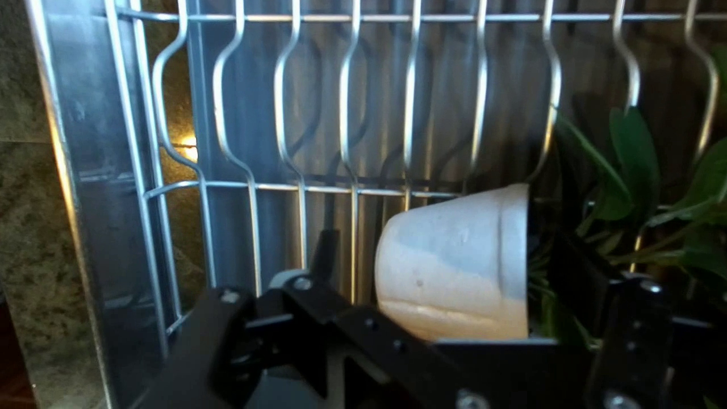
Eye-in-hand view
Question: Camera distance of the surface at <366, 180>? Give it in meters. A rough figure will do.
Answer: 0.25

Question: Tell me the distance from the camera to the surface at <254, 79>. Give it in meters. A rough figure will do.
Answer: 0.24

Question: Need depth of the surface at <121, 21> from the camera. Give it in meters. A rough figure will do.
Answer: 0.20

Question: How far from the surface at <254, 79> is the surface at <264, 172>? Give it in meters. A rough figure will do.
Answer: 0.05

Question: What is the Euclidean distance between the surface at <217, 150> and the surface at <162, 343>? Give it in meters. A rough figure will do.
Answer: 0.12

